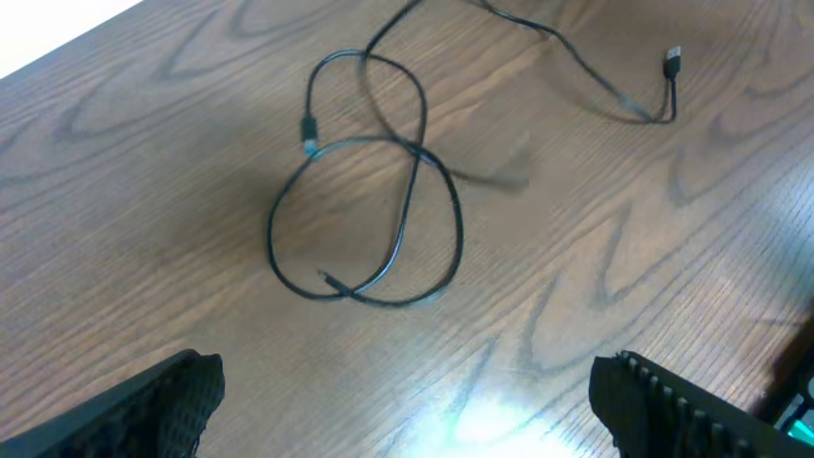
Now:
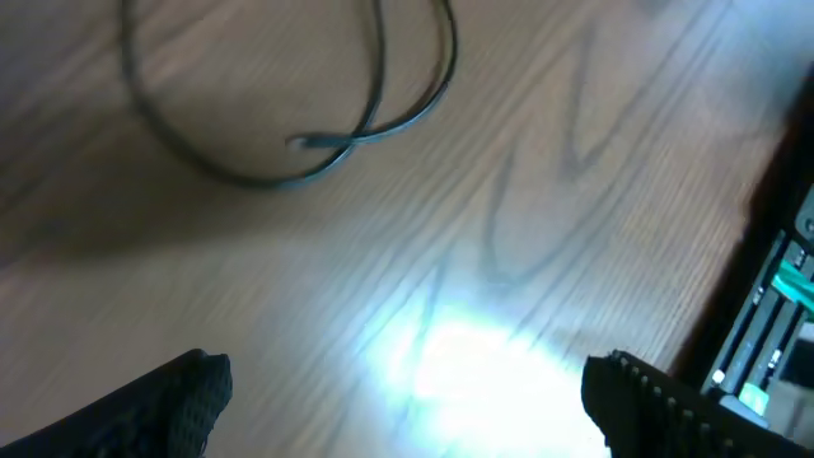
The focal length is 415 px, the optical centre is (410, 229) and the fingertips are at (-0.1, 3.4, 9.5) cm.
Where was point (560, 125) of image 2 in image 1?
[595, 268]
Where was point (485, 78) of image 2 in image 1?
[544, 227]
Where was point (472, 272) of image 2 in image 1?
[512, 358]
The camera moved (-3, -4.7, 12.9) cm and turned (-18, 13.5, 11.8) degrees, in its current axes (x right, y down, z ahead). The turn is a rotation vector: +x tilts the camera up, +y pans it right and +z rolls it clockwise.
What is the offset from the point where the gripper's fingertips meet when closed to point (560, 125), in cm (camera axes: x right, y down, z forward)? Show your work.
Same point in image 1: (595, 268)
Lens distortion: small
Corrected for the turn = (595, 268) rotated by (18, -13.5, -11.8) degrees = (482, 110)
Shift in x = 482 − 560 = -78 px
Pixels from centre = 482 − 410 = 72 px
Depth = (focal length × move right − pixels from centre × move ahead) ÷ shift = (415 × (-3) − 72 × 12.9) ÷ (-78) = (-1245 − 928.8) ÷ (-78) = -2173.8 ÷ (-78) = 27.9 cm
Right of the camera = (x − centre x) × depth ÷ focal length = (560 − 410) × 27.9 ÷ 415 = 10.1 cm
Down from the camera = (y − centre y) × depth ÷ focal length = (125 − 229) × 27.9 ÷ 415 = -7.0 cm
From the fingertips = (right, down, depth) − fingertips = (10.1, -7.0, 27.9) − (-0.1, 3.4, 9.5) = (10.2, -10.4, 18.4) cm
Between the fingers? no
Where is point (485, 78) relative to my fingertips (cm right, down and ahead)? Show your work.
Same point in image 1: (544, 227)
Lens distortion: small
Corrected for the turn = (544, 227) rotated by (18, -13.5, -11.8) degrees = (430, 77)
Shift in x = 430 − 485 = -55 px
Pixels from centre = 430 − 410 = 20 px
Depth = (focal length × move right − pixels from centre × move ahead) ÷ shift = (415 × (-3) − 20 × 12.9) ÷ (-55) = (-1245 − 258) ÷ (-55) = -1503 ÷ (-55) = 27.3 cm
Right of the camera = (x − centre x) × depth ÷ focal length = (485 − 410) × 27.3 ÷ 415 = 4.9 cm
Down from the camera = (y − centre y) × depth ÷ focal length = (78 − 229) × 27.3 ÷ 415 = -9.9 cm
From the fingertips = (right, down, depth) − fingertips = (4.9, -9.9, 27.3) − (-0.1, 3.4, 9.5) = (5.0, -13.3, 17.8) cm
Between the fingers? no
